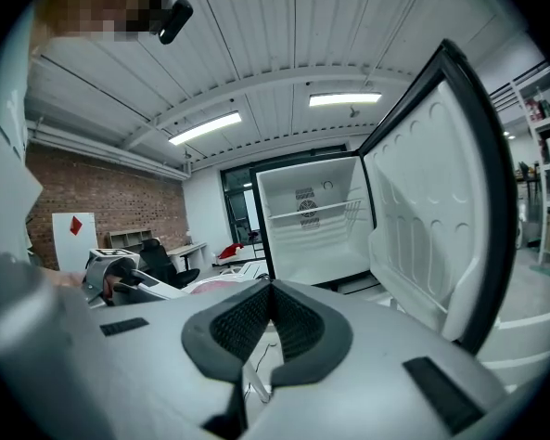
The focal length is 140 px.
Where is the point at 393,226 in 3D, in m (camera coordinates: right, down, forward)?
(0.331, 0.024, 0.324)

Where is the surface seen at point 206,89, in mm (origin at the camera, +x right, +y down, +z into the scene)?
(-953, -1791, 1355)

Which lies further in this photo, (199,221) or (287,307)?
(199,221)

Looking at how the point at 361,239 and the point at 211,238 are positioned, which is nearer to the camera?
the point at 361,239

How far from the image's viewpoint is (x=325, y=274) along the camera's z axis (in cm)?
51.8

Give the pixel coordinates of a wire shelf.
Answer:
(315, 211)

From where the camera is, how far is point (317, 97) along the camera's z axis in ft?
4.898

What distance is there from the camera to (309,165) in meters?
0.461

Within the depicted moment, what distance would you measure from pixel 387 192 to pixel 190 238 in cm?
427.2

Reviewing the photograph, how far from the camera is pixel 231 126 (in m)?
2.400

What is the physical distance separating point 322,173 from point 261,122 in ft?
8.837

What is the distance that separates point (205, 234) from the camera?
359.2 cm

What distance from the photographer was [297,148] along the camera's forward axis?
342.9 cm

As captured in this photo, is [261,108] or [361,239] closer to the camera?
[361,239]

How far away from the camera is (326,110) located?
7.560ft

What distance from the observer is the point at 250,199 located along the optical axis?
10.410ft

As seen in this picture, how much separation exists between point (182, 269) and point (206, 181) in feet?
7.741

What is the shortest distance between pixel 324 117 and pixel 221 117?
228.0 centimetres
